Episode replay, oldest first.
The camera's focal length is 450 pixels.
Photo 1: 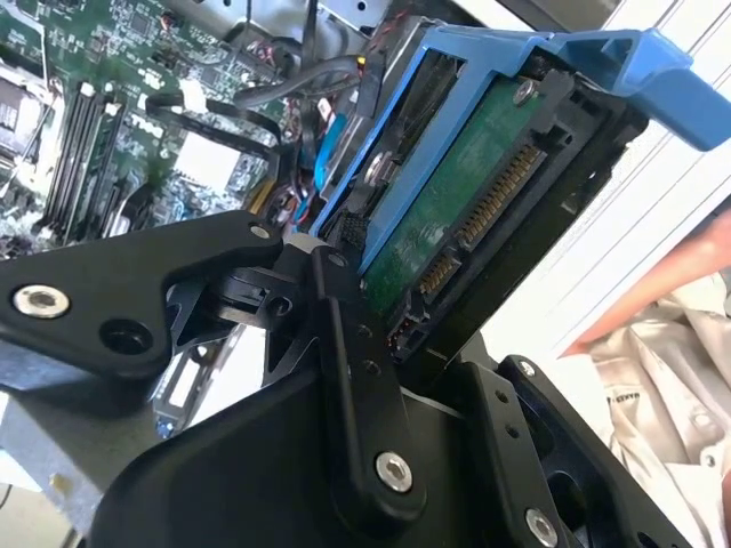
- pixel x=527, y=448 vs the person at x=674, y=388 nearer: Pixel x=527, y=448
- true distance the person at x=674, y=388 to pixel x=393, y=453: 76 cm
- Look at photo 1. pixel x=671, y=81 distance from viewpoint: 7 cm
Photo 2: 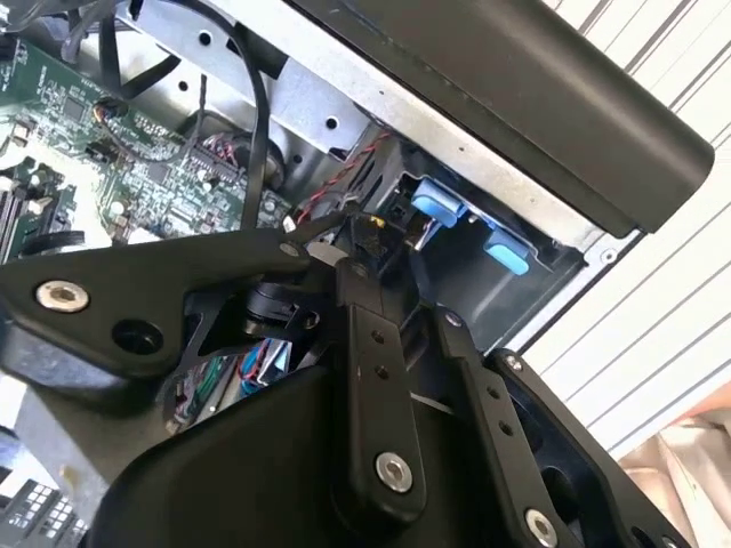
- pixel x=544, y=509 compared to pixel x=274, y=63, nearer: Pixel x=544, y=509
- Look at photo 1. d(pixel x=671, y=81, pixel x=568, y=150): 2 cm
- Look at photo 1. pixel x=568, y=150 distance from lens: 8 cm
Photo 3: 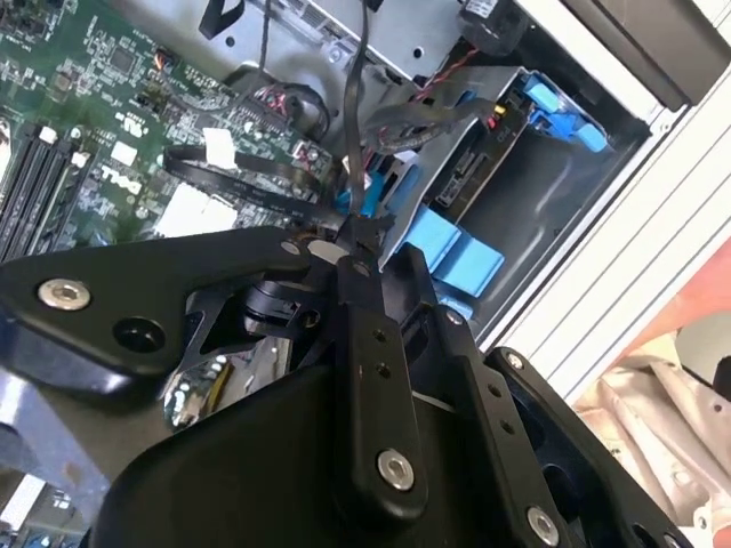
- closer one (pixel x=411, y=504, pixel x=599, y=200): Pixel x=411, y=504
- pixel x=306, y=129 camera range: 32 cm
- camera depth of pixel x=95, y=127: 29 cm
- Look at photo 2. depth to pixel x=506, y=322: 18 cm
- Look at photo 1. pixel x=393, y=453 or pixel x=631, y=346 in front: Pixel x=393, y=453
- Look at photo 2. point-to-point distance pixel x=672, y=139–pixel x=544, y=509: 12 cm
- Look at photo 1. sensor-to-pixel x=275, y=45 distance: 34 cm
